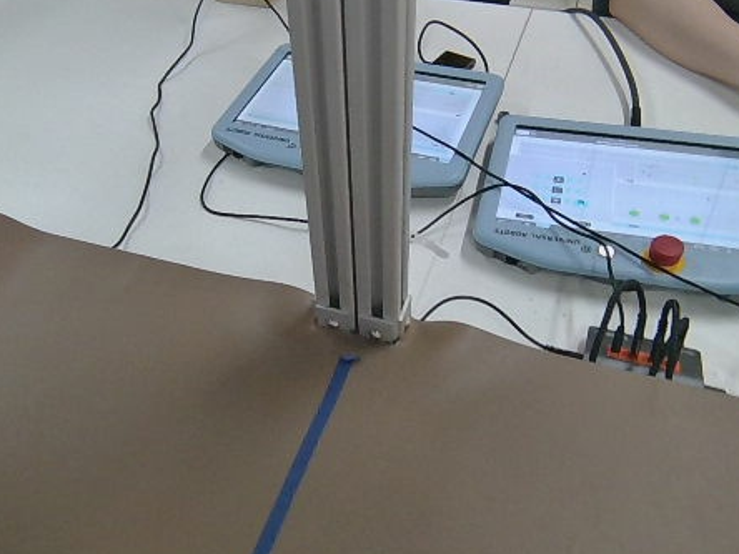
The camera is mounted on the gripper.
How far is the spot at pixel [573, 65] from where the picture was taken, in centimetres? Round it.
approx. 100 centimetres
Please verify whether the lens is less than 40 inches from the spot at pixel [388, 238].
yes
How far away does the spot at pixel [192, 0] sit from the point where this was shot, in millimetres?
approx. 1170 millimetres
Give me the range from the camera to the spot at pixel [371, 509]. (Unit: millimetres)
approx. 477 millimetres
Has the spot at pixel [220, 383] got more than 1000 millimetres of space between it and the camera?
no
